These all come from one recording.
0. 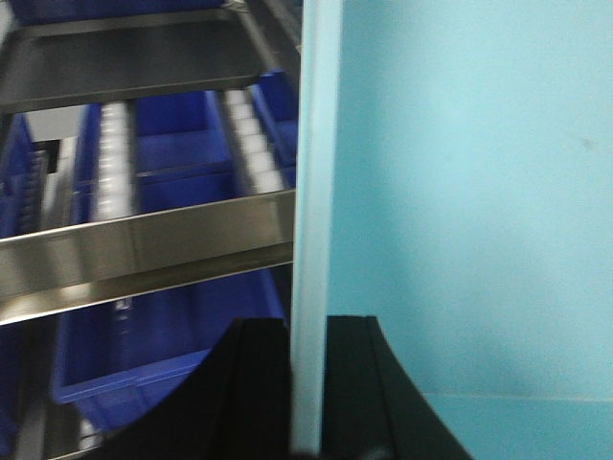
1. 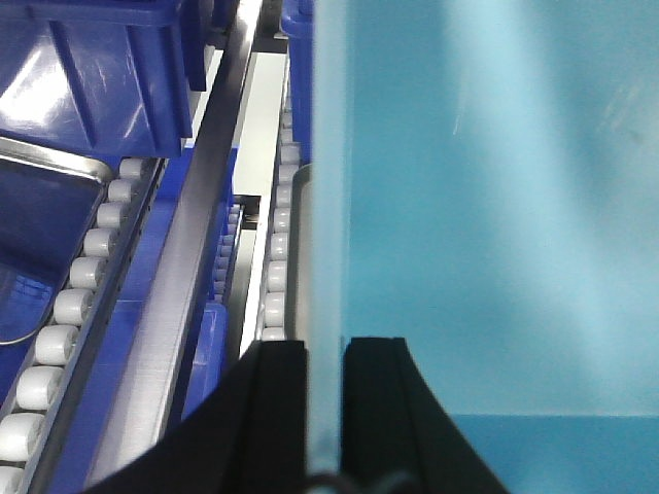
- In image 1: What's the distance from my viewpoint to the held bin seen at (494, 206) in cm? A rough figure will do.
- Around 22 centimetres.
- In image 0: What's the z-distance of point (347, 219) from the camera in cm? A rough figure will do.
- About 18 centimetres from the camera.
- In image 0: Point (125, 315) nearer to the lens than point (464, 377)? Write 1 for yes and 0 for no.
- 0
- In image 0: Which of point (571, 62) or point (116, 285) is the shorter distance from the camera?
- Point (571, 62) is the nearer one.
